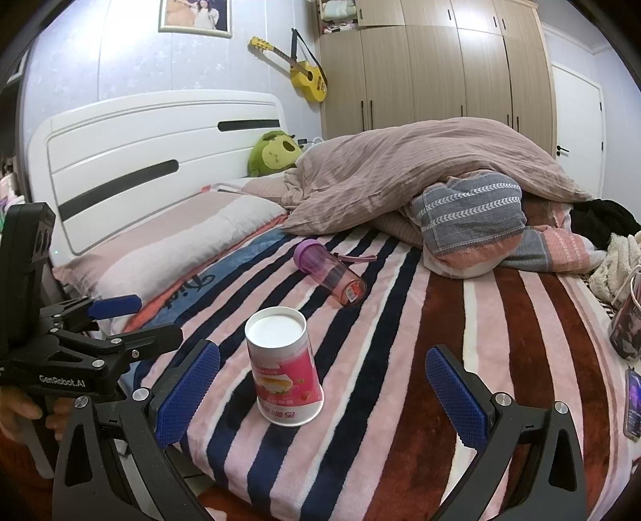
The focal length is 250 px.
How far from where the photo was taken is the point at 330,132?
2030 mm

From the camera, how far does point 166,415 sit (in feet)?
0.203

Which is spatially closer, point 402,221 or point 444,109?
point 402,221

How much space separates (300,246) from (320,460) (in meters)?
0.396

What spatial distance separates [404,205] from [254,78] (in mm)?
1367

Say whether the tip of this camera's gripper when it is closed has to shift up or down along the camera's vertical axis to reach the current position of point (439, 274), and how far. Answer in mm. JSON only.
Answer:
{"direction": "up", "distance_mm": 33}

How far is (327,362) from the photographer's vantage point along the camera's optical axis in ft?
1.061

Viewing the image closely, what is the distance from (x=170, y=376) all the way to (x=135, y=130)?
0.999m

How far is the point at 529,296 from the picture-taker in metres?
0.364

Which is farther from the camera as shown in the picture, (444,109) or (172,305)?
(444,109)

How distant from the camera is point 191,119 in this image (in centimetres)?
82.0

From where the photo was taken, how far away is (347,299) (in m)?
0.421

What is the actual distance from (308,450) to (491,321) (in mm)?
338

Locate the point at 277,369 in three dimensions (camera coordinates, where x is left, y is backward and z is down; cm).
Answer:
(3.7, -20.2, 8.4)

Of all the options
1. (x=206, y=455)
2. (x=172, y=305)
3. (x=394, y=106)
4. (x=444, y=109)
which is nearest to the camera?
(x=206, y=455)

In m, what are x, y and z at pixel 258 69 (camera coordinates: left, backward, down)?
(0.406, -1.179, -1.336)

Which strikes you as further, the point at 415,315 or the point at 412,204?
the point at 412,204

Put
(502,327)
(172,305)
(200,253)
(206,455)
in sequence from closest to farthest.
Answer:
(206,455), (502,327), (172,305), (200,253)

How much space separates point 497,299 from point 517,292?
0.230 ft

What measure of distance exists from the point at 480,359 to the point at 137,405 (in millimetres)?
368

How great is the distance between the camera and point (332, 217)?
65.4 cm

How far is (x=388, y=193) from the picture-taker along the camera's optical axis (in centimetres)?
57.2

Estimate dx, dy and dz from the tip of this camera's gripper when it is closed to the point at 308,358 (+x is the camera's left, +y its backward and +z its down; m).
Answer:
(0.012, -0.090, 0.043)

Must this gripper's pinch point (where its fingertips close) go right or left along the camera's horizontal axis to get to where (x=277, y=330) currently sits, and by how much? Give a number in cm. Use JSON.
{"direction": "left", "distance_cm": 3.8}

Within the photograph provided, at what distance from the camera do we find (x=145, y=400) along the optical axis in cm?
6.2

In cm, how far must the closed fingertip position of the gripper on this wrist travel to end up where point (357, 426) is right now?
17.7

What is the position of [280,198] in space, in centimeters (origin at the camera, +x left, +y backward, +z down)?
(13.8, -84.0, -26.1)
